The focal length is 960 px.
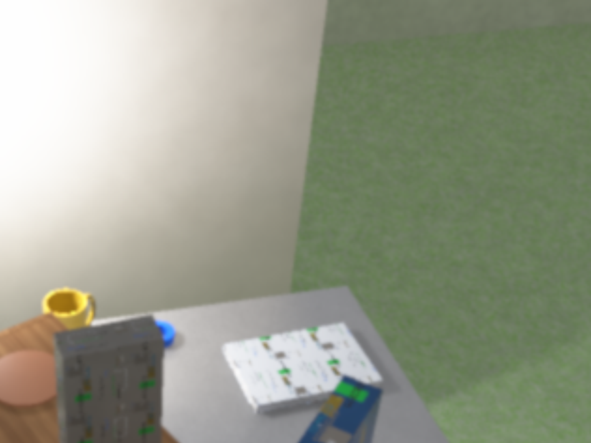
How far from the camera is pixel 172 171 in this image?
6.536 feet

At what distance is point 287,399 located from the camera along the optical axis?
1622 millimetres

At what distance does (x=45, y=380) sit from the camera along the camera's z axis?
1.03 m

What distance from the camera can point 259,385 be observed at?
1.64 metres

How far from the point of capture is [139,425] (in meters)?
0.89

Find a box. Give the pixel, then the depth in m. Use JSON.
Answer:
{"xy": [109, 402], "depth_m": 0.860}

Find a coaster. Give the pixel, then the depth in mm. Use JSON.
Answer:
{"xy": [23, 378], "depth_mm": 1033}
